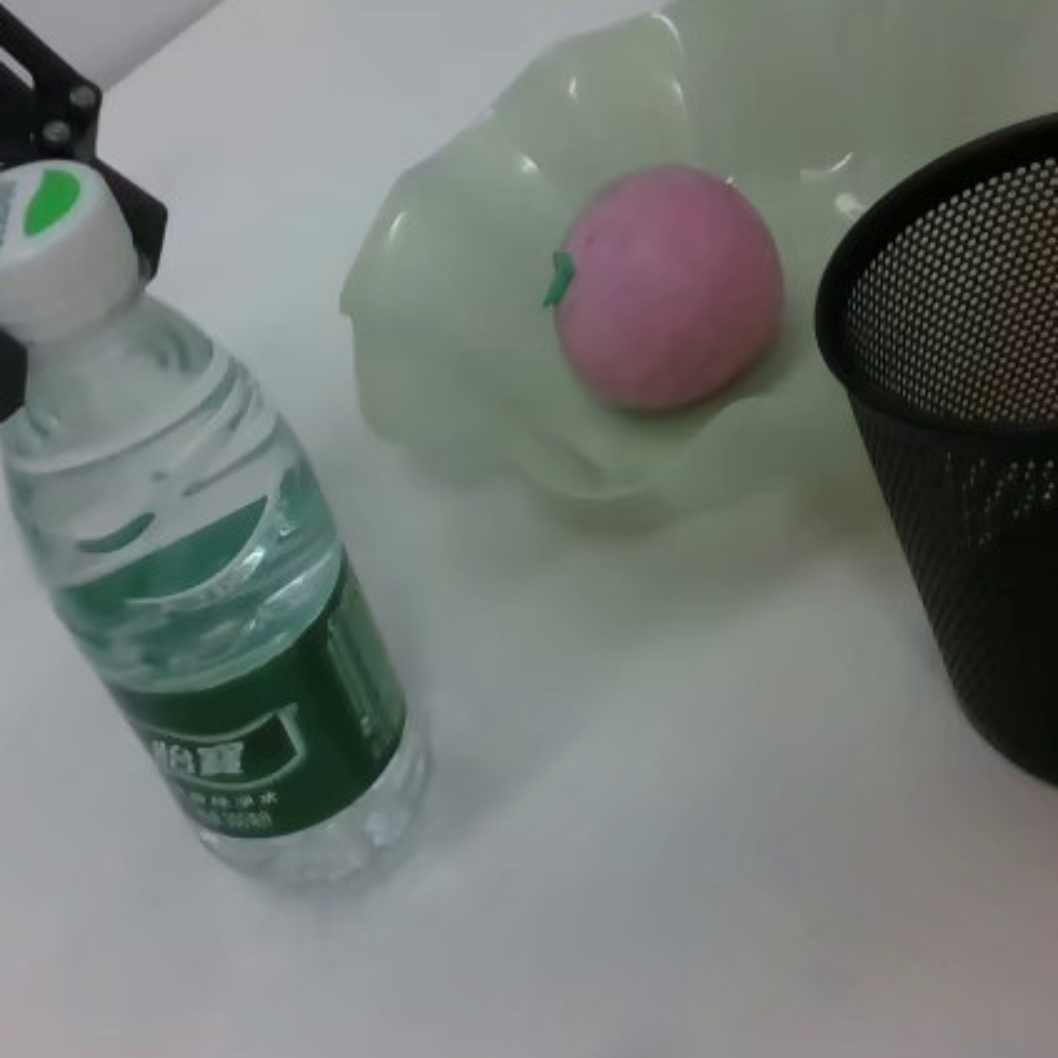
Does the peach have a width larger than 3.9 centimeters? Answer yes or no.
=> yes
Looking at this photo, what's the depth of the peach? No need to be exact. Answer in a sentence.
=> The range from the camera to the peach is 39 centimeters.
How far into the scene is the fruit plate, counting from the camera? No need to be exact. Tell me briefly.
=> The scene depth at the fruit plate is 44 centimeters.
